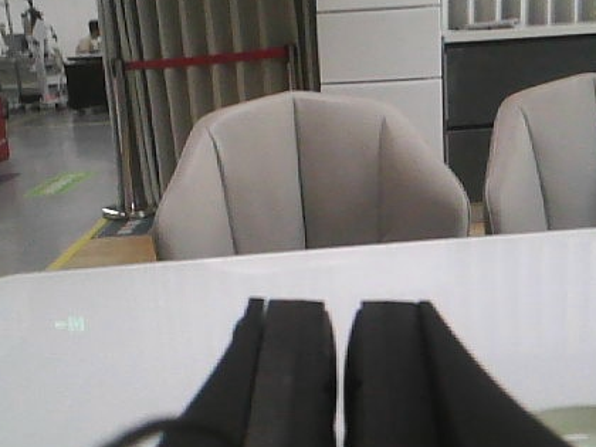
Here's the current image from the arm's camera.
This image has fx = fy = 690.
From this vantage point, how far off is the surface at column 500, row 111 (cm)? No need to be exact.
120 cm
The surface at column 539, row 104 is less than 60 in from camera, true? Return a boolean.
true
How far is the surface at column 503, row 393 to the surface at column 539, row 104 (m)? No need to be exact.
1.18 m
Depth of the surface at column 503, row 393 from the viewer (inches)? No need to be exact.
3 in
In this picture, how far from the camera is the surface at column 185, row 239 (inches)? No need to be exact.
42 in
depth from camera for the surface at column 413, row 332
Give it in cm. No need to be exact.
10 cm
